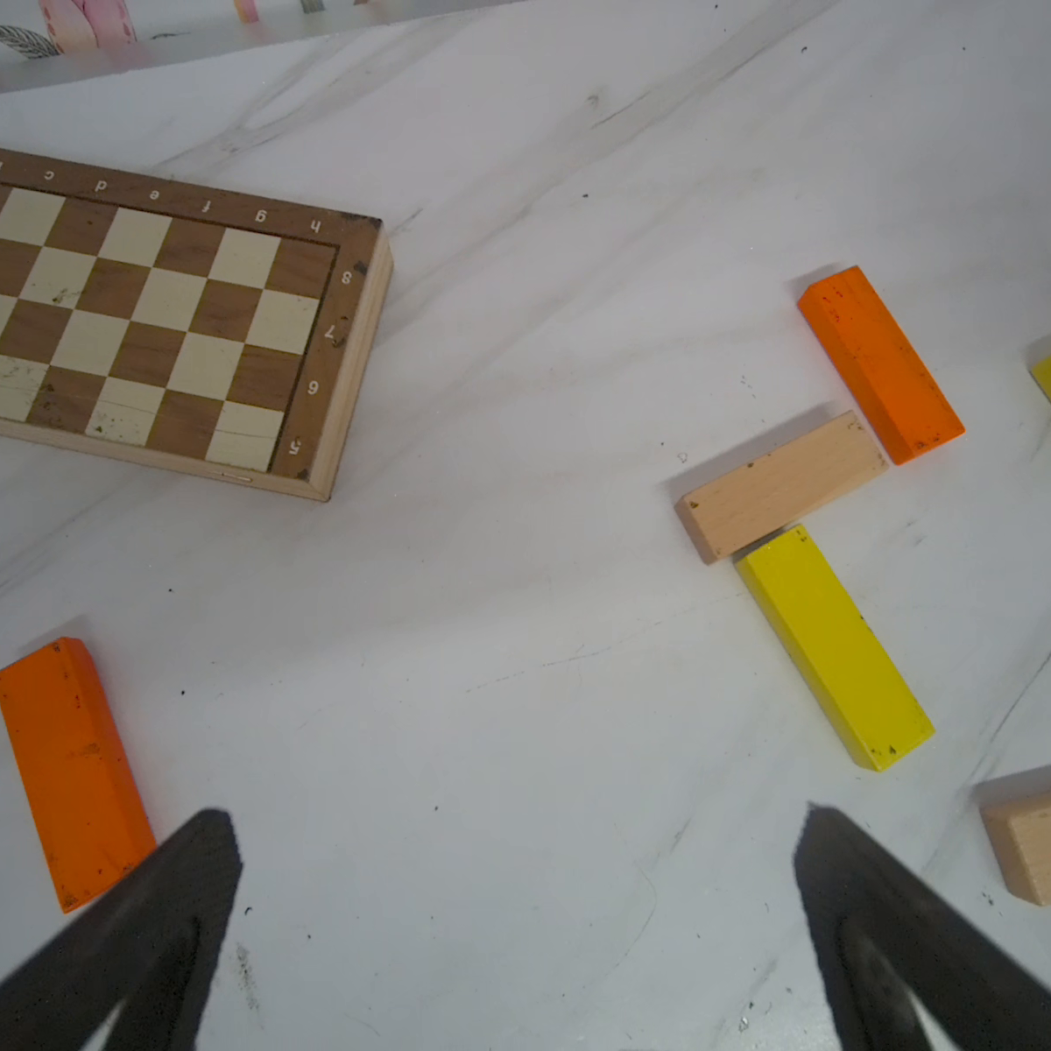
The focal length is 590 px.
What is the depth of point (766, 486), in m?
0.253
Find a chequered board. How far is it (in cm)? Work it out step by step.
Position in the image: (93, 319)
Opposite edges: (41, 425), (87, 201)
Apparent size = sqrt((87 - 41)^2 + (425 - 201)^2) = 229 px
Actual size: about 10.1 cm
Depth = focal length * actual size / apparent size = 590 * 10.1 / 229 = 26.0 cm
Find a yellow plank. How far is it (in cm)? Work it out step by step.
Position in the image: (875, 713)
Opposite edges: (800, 672), (870, 628)
Apparent size = sqrt((870 - 800)^2 + (672 - 628)^2) = 83 px
Actual size: about 3.2 cm
Depth = focal length * actual size / apparent size = 590 * 3.2 / 83 = 22.7 cm
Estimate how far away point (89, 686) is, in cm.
23.2
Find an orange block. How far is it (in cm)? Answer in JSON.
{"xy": [69, 753], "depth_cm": 22.0}
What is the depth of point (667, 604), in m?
0.253
